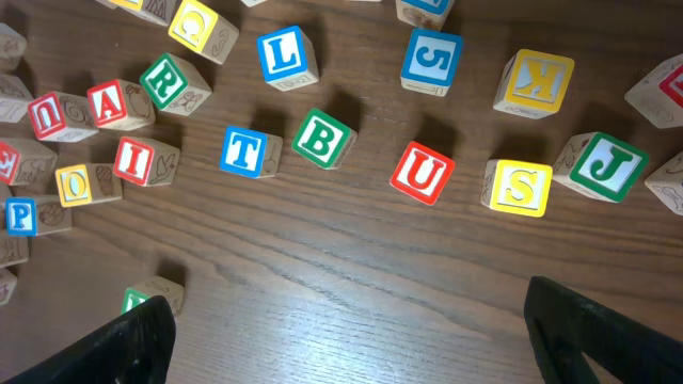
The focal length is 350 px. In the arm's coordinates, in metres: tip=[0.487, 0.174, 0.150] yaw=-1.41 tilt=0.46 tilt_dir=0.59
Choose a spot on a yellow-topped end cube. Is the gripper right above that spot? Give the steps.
Yellow-topped end cube: at (518, 180)
Spot straight below the gripper: (383, 236)
Gap right in the picture ≈ 0.079 m
Gap up in the picture ≈ 0.040 m
Picture right, in the arm's axes = (cos(yaw), sin(yaw)) = (cos(-1.41), sin(-1.41)) = (0.160, -0.987)
Picture up, in the arm's axes = (-sin(yaw), cos(yaw)) = (0.987, 0.160)
Move = gap right * picture right + gap up * picture up = 0.079 * (0.160, -0.987) + 0.040 * (0.987, 0.160) = (0.052, -0.072) m
New position = tip + move = (0.487, 0.174) + (0.052, -0.072) = (0.539, 0.102) m
Length of the move = sqrt(0.052^2 + (-0.072)^2) = 0.089 m
Lined up (within 0.02 m)? 0.089 >= 0.02, so no
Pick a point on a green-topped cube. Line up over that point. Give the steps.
Green-topped cube: at (323, 140)
Spot straight below the gripper: (383, 236)
Gap right in the picture ≈ -0.035 m
Gap up in the picture ≈ 0.065 m
Picture right, in the arm's axes = (cos(yaw), sin(yaw)) = (cos(-1.41), sin(-1.41)) = (0.160, -0.987)
Picture up, in the arm's axes = (-sin(yaw), cos(yaw)) = (0.987, 0.160)
Move = gap right * picture right + gap up * picture up = -0.035 * (0.160, -0.987) + 0.065 * (0.987, 0.160) = (0.059, 0.045) m
New position = tip + move = (0.487, 0.174) + (0.059, 0.045) = (0.546, 0.219) m
Length of the move = sqrt(0.059^2 + 0.045^2) = 0.074 m
Lined up before moving (within 0.02 m)? 0.074 >= 0.02, so no
